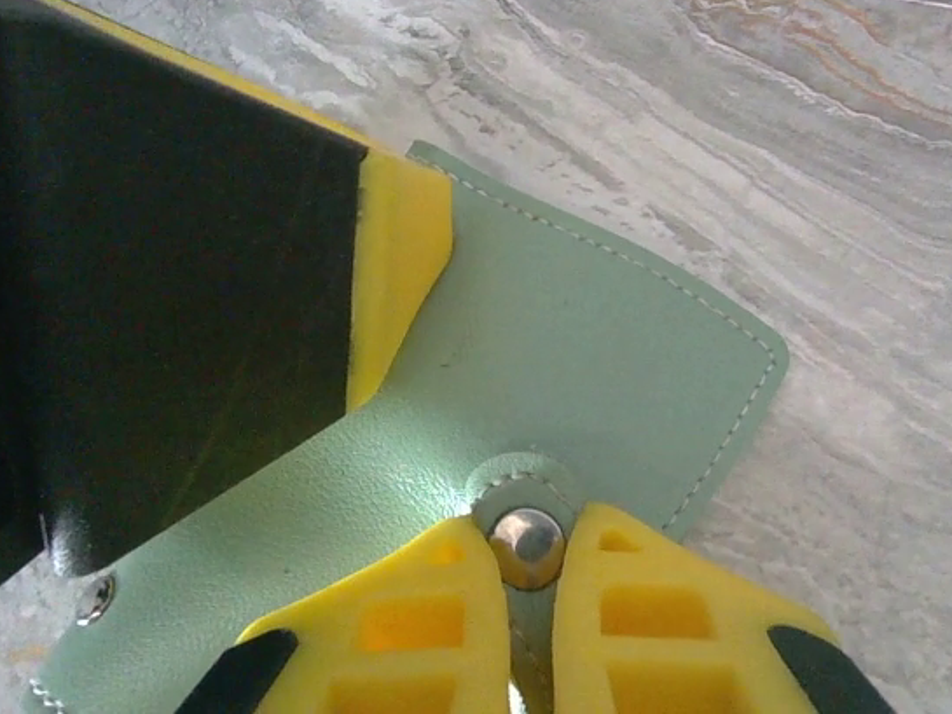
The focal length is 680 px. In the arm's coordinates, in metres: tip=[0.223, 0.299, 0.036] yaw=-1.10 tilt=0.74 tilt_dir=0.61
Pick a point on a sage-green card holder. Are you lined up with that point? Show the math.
Sage-green card holder: at (636, 339)
Going straight down, the gripper lands at: (547, 545)
Offset right in the picture ≈ 0.017 m
Offset up in the picture ≈ 0.034 m
Picture right, in the arm's axes = (cos(yaw), sin(yaw)) = (cos(-1.10), sin(-1.10)) = (0.454, -0.891)
Picture up, in the arm's axes = (-sin(yaw), cos(yaw)) = (0.891, 0.454)
Move = offset right * picture right + offset up * picture up = 0.017 * (0.454, -0.891) + 0.034 * (0.891, 0.454) = (0.038, 0.000) m
Goal = tip + move = (0.223, 0.299) + (0.038, 0.000) = (0.261, 0.299) m
Length of the move = sqrt(0.038^2 + 0.000^2) = 0.038 m
Lined up (within 0.02 m)? 0.038 >= 0.02, so no
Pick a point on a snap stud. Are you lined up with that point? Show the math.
Snap stud: at (526, 535)
Going straight down, the gripper lands at: (547, 545)
Offset right in the picture ≈ 0.000 m
Offset up in the picture ≈ 0.003 m
Picture right, in the arm's axes = (cos(yaw), sin(yaw)) = (cos(-1.10), sin(-1.10)) = (0.454, -0.891)
Picture up, in the arm's axes = (-sin(yaw), cos(yaw)) = (0.891, 0.454)
Move = offset right * picture right + offset up * picture up = 0.000 * (0.454, -0.891) + 0.003 * (0.891, 0.454) = (0.003, 0.001) m
Goal = tip + move = (0.223, 0.299) + (0.003, 0.001) = (0.226, 0.300) m
Length of the move = sqrt(0.003^2 + 0.001^2) = 0.003 m
Lined up (within 0.02 m)? 0.003 < 0.02, so yes
